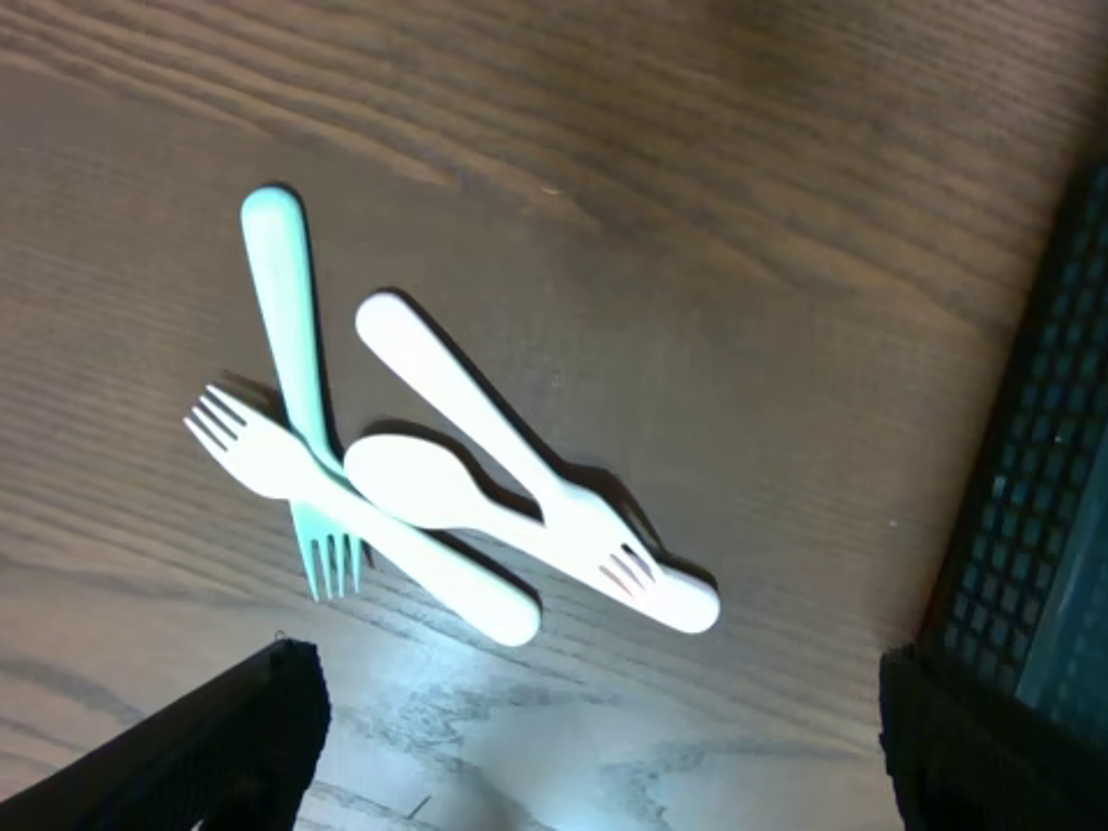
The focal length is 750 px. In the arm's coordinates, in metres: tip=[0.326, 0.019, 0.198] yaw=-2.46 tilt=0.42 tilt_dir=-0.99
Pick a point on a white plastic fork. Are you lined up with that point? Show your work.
White plastic fork: at (592, 532)
Going straight down, the gripper lands at: (566, 485)
Gap right in the image ≈ 0.010 m
Gap up in the image ≈ -0.017 m
Image right, in the arm's axes = (cos(yaw), sin(yaw)) = (cos(-2.46), sin(-2.46)) = (-0.777, -0.630)
Image up, in the arm's axes = (-sin(yaw), cos(yaw)) = (0.630, -0.777)
Move = gap right × image right + gap up × image up = 0.010 × (-0.777, -0.630) + (-0.017) × (0.630, -0.777) = (-0.018, 0.007) m
Goal = tip + move = (0.326, 0.019) + (-0.018, 0.007) = (0.308, 0.026) m
Length of the move = √((-0.018)² + 0.007²) = 0.019 m
Lined up (within 0.02 m)? 0.019 < 0.02, so yes
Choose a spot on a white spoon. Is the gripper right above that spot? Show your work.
White spoon: at (412, 476)
Going straight down, the gripper lands at: (566, 485)
Gap right in the image ≈ -0.060 m
Gap up in the image ≈ 0.002 m
Image right, in the arm's axes = (cos(yaw), sin(yaw)) = (cos(-2.46), sin(-2.46)) = (-0.777, -0.630)
Image up, in the arm's axes = (-sin(yaw), cos(yaw)) = (0.630, -0.777)
Move = gap right × image right + gap up × image up = -0.060 × (-0.777, -0.630) + 0.002 × (0.630, -0.777) = (0.048, 0.036) m
Goal = tip + move = (0.326, 0.019) + (0.048, 0.036) = (0.374, 0.055) m
Length of the move = √(0.048² + 0.036²) = 0.060 m
Lined up (within 0.02 m)? 0.060 ≥ 0.02, so no
